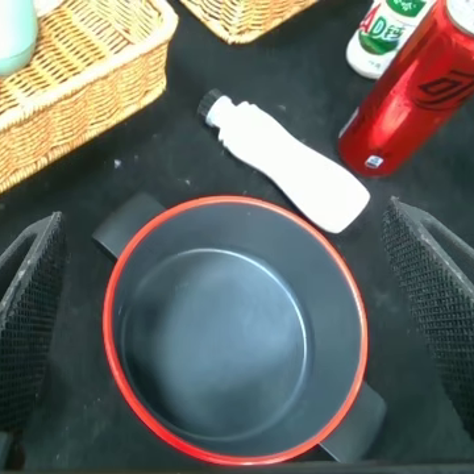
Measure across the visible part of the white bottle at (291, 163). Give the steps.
Physical span: about 14.9 cm
Endpoints: (209, 93), (354, 217)
Span in the image = sqrt((354 - 209)^2 + (217 - 93)^2) = 191 px
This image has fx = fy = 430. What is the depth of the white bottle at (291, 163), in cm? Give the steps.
Depth = focal length * physical span / span in the image = 430 * 14.9 / 191 = 33.5 cm
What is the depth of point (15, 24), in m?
0.30
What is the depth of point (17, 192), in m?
0.31
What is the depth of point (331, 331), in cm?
26.7
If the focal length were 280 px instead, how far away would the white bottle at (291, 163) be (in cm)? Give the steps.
Depth = focal length * physical span / span in the image = 280 * 14.9 / 191 = 21.8 cm
